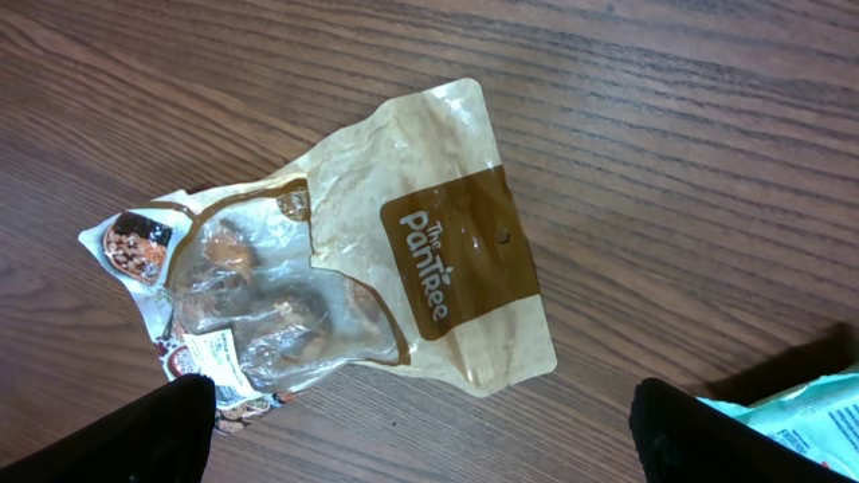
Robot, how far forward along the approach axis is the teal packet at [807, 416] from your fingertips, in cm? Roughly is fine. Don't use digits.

Seven centimetres

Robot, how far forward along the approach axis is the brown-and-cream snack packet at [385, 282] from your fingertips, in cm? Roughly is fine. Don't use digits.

Eleven centimetres

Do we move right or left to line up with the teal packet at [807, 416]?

Right

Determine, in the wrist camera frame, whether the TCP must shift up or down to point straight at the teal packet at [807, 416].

Down

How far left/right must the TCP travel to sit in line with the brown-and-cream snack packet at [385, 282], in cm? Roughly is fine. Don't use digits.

Left: two centimetres

